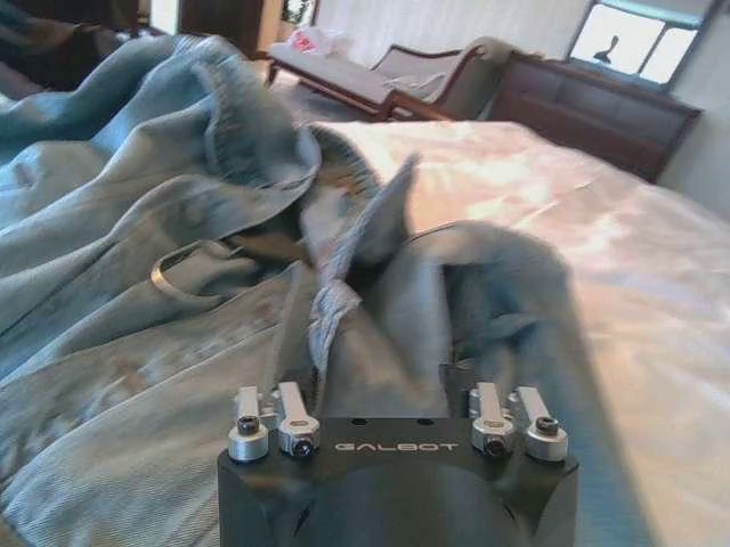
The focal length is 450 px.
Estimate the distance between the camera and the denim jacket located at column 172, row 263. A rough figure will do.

0.3m.

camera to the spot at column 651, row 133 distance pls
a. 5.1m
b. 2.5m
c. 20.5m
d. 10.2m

b. 2.5m

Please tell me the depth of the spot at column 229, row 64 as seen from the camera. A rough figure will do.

0.5m.

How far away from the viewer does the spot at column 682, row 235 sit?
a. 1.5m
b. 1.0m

b. 1.0m

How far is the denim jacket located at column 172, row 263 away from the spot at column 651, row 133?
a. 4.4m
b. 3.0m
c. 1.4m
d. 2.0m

b. 3.0m

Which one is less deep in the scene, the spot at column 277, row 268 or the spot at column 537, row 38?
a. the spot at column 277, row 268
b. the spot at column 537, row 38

a. the spot at column 277, row 268

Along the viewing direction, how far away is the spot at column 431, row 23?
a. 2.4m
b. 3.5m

b. 3.5m

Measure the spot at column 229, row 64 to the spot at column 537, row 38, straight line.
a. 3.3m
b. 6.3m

a. 3.3m

